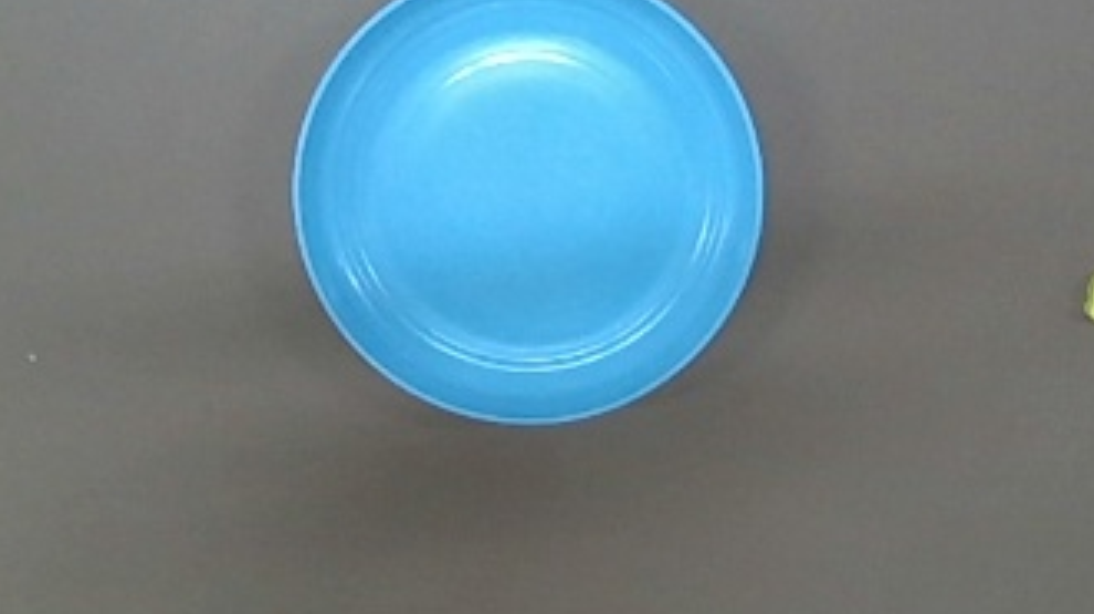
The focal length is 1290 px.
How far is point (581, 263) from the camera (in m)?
0.563
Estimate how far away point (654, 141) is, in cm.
55.7
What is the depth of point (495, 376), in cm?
56.1
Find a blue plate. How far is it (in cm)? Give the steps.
Pixel: (532, 167)
Edge pixels: (296, 192), (760, 192)
Apparent size = 760 - 296 = 464 px
Real size: about 19.6 cm
Distance = focal length * real size / apparent size = 1290 * 19.6 / 464 = 54.5 cm
